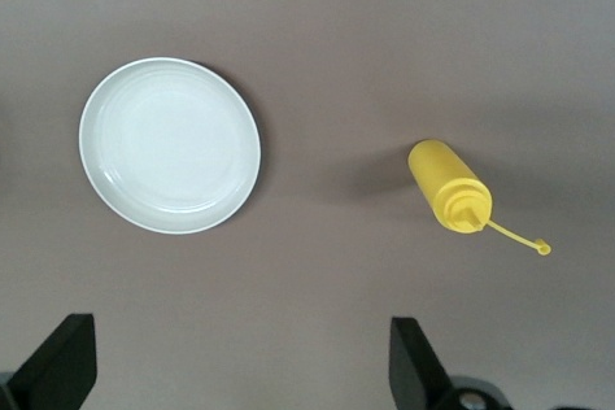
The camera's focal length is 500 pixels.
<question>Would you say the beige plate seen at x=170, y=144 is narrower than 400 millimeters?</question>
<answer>yes</answer>
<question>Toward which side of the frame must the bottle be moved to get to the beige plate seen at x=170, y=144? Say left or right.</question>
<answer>left</answer>
